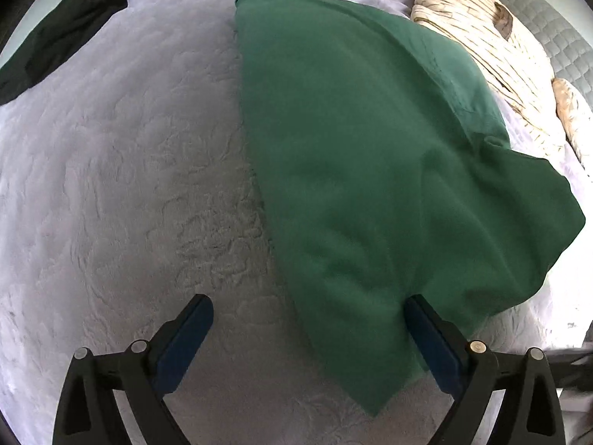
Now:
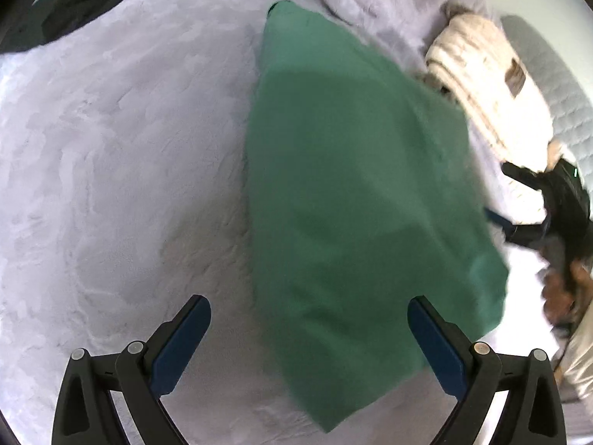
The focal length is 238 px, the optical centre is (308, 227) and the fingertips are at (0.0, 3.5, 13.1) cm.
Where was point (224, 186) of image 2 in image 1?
[236, 162]
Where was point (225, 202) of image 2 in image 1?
[241, 177]
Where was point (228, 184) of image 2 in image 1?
[239, 159]
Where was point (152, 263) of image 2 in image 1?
[169, 252]
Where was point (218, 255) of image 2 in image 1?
[240, 231]
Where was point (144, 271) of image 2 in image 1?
[162, 262]
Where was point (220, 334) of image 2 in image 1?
[254, 313]
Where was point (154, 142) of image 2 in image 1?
[156, 136]
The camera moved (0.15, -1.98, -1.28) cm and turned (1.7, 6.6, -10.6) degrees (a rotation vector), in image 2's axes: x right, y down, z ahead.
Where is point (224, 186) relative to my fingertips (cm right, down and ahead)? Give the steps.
Same point in image 1: (236, 162)
Lens distortion: too large to triangulate
Depth by eye ≈ 15.1 cm
Right of the camera ≈ -5.6 cm
Down from the camera ≈ -2.7 cm
From the fingertips = (right, down, depth) − fingertips = (-5.6, -2.7, 15.1) − (0.0, 3.5, 13.1) = (-5.6, -6.2, 2.0) cm
Is that point where the fingertips would close? no
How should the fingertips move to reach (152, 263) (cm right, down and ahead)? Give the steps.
Same point in image 1: (169, 252)
Lens distortion: too large to triangulate
Depth by eye ≈ 12.1 cm
Right of the camera ≈ -9.5 cm
Down from the camera ≈ 2.2 cm
From the fingertips = (right, down, depth) − fingertips = (-9.5, 2.2, 12.1) − (0.0, 3.5, 13.1) = (-9.5, -1.3, -1.0) cm
Is that point where the fingertips would close? no
